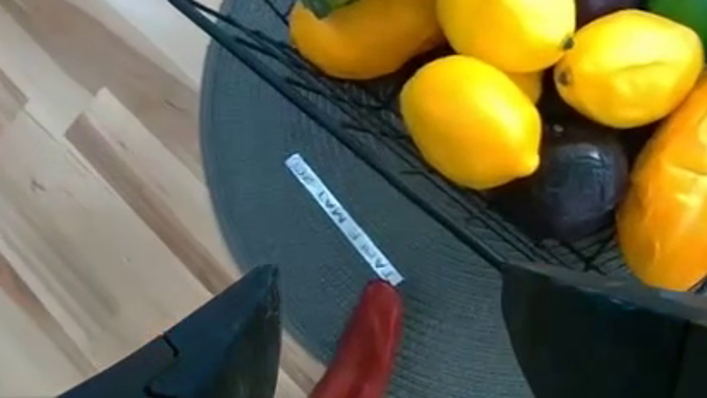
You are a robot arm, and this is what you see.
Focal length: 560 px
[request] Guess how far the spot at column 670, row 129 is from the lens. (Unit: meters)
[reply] 0.252m, roughly.
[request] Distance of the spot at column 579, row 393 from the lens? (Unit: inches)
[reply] It's roughly 3.1in from the lens.
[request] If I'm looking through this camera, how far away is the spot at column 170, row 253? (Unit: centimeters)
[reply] The camera is 34.8cm from the spot at column 170, row 253.
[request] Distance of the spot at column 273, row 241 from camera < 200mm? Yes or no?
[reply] no
